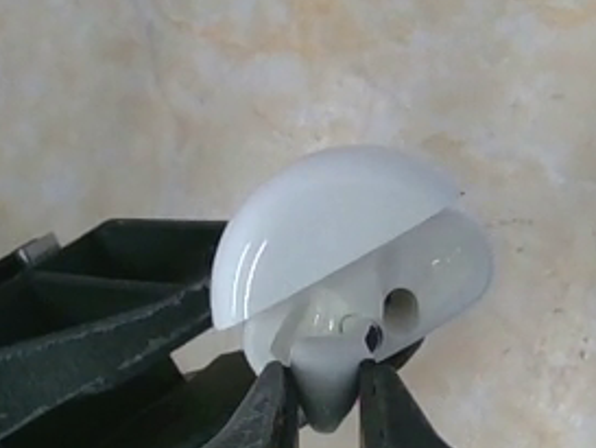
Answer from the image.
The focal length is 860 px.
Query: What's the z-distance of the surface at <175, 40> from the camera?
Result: 16.4in
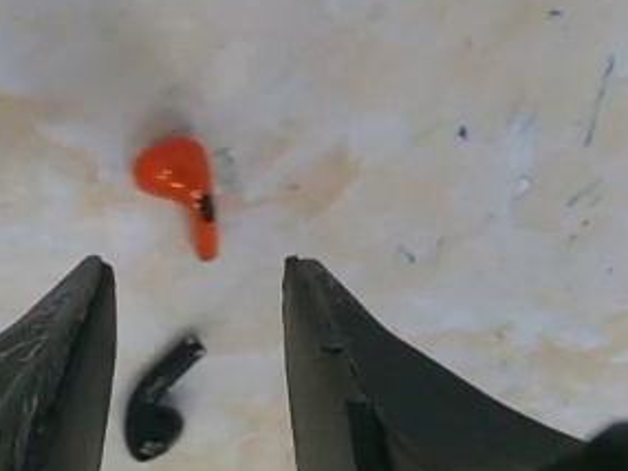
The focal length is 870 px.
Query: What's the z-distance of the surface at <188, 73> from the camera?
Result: 7.0in
